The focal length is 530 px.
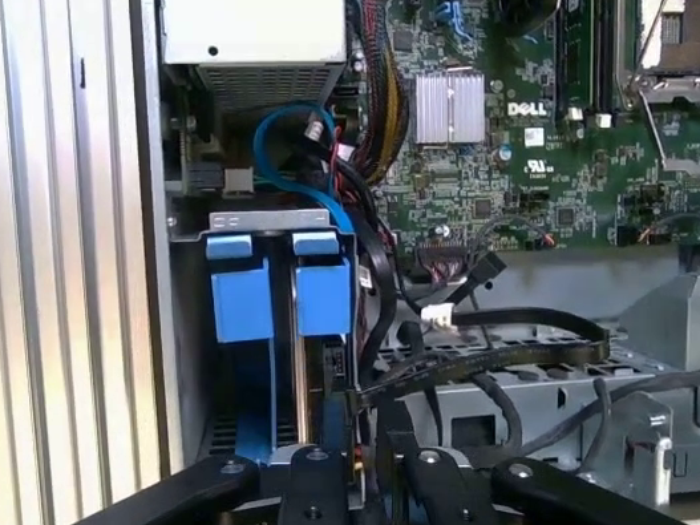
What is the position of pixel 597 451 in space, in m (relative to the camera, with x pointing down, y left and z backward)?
(0.081, -0.106, -0.229)

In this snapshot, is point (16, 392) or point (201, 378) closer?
point (201, 378)

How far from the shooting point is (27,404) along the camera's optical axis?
332 millimetres

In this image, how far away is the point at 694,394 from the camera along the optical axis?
0.294m

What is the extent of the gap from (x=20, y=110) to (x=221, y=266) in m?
0.224

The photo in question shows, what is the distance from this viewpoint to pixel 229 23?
0.569 ft

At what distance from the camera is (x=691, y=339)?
0.288 metres

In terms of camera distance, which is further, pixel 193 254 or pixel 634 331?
pixel 634 331

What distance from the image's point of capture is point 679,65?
1.164ft

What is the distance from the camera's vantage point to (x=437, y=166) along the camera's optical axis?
1.110ft

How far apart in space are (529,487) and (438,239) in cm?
24.8

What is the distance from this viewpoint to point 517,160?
34.7cm

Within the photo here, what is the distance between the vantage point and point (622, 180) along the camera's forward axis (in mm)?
361

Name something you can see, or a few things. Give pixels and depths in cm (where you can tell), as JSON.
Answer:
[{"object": "black wire", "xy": [480, 360]}, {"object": "disk", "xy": [323, 303], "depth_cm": 19.7}]

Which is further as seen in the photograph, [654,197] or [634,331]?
[654,197]

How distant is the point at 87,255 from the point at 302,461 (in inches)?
10.82

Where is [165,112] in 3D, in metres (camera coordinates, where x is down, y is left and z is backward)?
(-0.053, 0.065, -0.181)

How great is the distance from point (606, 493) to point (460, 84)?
0.902ft
